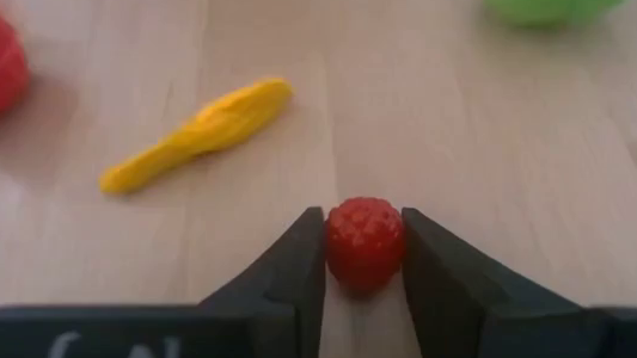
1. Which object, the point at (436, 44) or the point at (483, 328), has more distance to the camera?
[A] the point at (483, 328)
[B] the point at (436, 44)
B
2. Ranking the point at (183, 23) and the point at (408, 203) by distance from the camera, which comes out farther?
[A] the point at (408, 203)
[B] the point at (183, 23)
B
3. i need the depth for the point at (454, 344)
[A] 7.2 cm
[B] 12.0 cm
A
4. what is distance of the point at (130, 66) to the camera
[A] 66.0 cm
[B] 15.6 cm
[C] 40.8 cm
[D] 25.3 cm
B
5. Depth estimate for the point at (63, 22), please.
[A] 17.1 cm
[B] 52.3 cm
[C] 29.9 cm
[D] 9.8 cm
A
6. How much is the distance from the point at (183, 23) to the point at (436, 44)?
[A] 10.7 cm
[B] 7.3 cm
A
